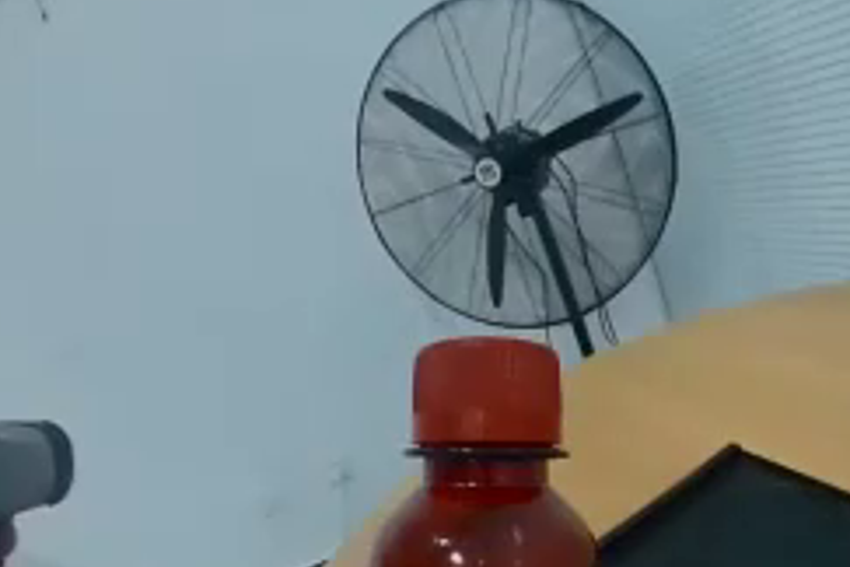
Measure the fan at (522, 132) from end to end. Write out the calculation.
Actual span ≈ 73.6 cm
Edges: (463, 312), (566, 3)
Apparent span = sqrt((566 - 463)^2 + (312 - 3)^2) = 326 px
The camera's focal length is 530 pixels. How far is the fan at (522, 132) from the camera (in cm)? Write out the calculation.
Distance from the camera = focal length * actual span / apparent span = 530 * 73.6 / 326 = 119.7 cm
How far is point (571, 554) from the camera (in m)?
0.098
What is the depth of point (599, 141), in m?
1.087
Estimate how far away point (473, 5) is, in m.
1.015
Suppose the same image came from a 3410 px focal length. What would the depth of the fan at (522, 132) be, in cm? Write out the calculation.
Distance from the camera = focal length * actual span / apparent span = 3410 * 73.6 / 326 = 769.9 cm
